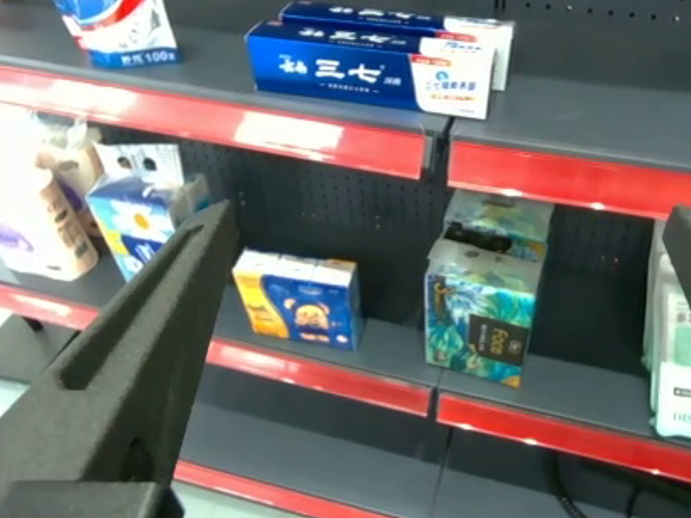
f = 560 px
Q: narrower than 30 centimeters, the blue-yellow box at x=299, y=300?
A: Yep
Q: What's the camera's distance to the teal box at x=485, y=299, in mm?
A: Approximately 659 millimeters
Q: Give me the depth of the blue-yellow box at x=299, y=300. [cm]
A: Approximately 74.3 centimeters
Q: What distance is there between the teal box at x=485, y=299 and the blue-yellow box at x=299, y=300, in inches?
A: Approximately 9.9 inches
